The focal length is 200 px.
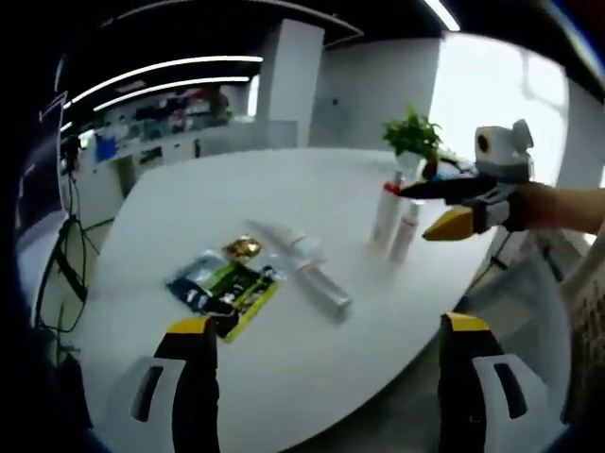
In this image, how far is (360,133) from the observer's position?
2704mm

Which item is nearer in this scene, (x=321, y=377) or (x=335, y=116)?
(x=321, y=377)

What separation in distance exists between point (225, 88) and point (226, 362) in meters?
5.338

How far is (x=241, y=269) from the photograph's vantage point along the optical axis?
0.968 ft

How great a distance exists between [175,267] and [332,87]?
3553 millimetres

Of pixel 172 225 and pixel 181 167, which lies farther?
pixel 181 167

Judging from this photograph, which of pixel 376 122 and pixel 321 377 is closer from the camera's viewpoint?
pixel 321 377

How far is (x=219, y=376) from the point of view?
155mm

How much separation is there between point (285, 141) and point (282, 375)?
206.5cm

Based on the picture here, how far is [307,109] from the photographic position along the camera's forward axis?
256.0cm

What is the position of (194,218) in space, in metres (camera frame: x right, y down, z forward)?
(-0.299, -0.033, 0.402)

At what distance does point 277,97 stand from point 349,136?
1.263 metres

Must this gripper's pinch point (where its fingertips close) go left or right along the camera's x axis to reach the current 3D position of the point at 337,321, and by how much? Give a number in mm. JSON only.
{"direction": "right", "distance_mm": 23}

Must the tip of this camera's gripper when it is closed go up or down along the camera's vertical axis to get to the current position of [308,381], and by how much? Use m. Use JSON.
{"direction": "down", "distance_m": 0.110}

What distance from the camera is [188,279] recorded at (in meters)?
0.255

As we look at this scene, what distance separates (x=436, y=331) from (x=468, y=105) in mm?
2420

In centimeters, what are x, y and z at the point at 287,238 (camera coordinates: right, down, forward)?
(-5.9, 1.0, 34.9)

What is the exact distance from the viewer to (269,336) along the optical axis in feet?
0.699

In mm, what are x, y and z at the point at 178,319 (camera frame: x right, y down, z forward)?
(-192, 116, 199)

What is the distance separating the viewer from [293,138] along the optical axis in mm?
1925

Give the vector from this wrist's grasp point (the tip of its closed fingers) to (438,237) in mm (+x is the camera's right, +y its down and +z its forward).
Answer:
(99, -46, 22)

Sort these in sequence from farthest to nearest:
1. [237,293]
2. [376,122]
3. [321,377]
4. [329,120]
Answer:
[329,120] → [376,122] → [237,293] → [321,377]

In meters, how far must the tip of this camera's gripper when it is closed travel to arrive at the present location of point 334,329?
0.132

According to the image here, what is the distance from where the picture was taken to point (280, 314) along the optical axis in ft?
0.797

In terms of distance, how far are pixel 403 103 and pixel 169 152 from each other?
284.4 centimetres

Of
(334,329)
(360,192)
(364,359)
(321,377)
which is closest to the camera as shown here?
(321,377)

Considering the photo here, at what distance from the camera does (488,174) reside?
0.177m
